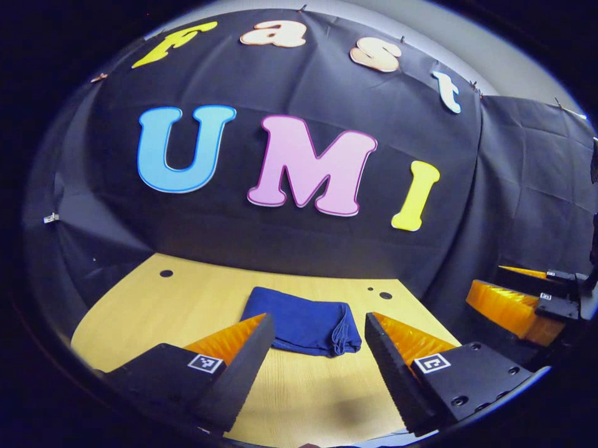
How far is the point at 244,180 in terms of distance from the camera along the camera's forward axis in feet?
1.885

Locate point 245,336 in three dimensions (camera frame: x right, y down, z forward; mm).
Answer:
(-36, 80, 104)

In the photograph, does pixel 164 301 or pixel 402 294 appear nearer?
pixel 164 301

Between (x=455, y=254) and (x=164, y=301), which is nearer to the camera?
(x=164, y=301)

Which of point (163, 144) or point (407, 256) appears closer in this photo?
point (163, 144)

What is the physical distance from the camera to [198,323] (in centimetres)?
48.2

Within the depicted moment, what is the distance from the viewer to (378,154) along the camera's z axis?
57.4 centimetres

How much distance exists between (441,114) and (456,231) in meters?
0.621

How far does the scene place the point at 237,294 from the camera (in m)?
0.651

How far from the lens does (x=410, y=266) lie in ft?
2.581

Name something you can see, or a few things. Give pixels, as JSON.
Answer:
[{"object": "jeans", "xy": [304, 326]}, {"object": "table", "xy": [159, 311]}]

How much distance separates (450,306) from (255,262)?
1.001m

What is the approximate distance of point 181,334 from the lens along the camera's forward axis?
418 mm

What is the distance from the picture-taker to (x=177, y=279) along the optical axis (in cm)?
65.7

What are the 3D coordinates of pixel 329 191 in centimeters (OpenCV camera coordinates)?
(9.2, -11.4, 60.6)

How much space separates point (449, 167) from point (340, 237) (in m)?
0.563

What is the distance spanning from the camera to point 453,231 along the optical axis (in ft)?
2.405

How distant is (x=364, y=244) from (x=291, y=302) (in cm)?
35.9
